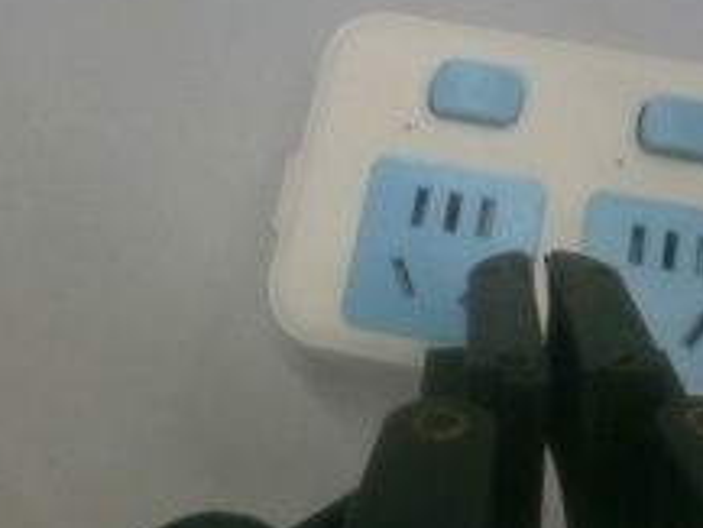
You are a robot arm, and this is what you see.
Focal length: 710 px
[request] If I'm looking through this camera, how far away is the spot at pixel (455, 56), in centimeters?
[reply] Its depth is about 14.3 centimeters.
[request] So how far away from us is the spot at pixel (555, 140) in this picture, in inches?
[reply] Looks like 5.3 inches.
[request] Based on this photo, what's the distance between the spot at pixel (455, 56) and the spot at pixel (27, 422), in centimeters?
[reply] roughly 12.3 centimeters
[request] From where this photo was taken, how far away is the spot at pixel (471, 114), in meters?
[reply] It's 0.139 meters away.
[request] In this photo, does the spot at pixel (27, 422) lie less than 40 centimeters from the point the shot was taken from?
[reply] yes
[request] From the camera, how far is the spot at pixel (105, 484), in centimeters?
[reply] The camera is 16.4 centimeters from the spot at pixel (105, 484).
